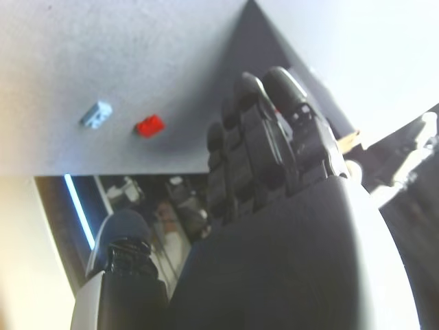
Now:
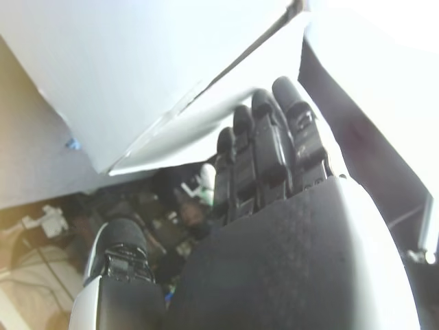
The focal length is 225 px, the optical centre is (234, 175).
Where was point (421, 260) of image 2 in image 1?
out of view
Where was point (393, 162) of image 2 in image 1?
out of view
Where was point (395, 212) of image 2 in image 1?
out of view
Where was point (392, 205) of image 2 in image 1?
out of view
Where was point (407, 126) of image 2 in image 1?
out of view
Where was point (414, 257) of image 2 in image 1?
out of view
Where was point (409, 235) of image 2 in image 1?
out of view
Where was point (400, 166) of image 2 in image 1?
out of view
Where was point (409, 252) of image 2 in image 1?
out of view
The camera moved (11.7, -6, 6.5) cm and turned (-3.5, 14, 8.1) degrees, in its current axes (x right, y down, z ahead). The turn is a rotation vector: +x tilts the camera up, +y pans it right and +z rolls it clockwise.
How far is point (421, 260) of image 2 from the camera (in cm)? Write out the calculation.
In image 1: out of view, so can't triangulate
Depth: about 38.7 cm
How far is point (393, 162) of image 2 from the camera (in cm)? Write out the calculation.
In image 1: out of view, so can't triangulate
Depth: about 43.3 cm
